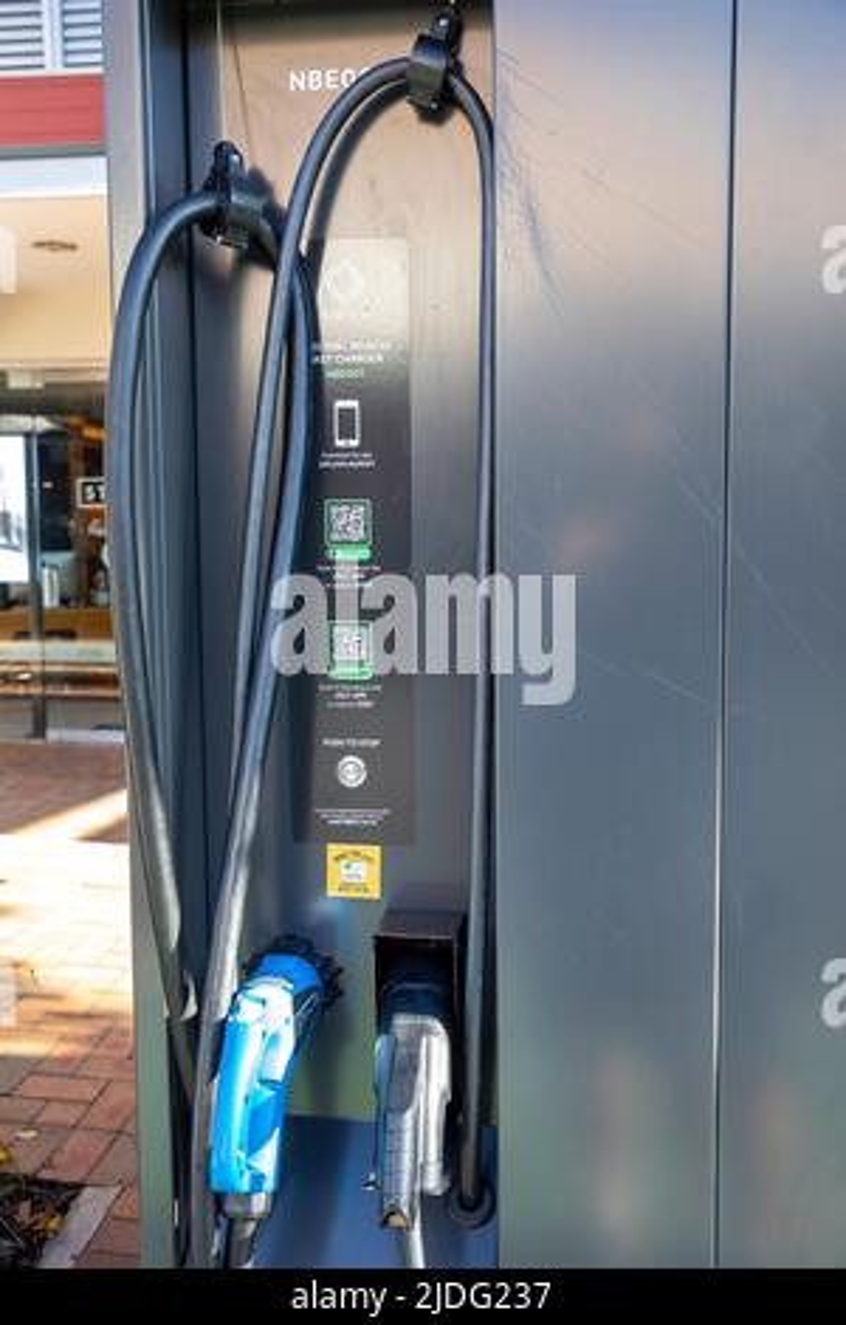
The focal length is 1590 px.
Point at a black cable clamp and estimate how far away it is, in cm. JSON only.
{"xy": [238, 204], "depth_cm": 148.3}
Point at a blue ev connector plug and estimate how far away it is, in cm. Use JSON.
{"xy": [263, 1072], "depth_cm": 145.4}
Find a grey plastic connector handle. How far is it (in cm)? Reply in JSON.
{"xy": [410, 1114], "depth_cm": 143.1}
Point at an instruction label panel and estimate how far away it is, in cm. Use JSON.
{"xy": [359, 551], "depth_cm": 157.1}
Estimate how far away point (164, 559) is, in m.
1.530
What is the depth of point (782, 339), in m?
1.359
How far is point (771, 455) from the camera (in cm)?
137.0
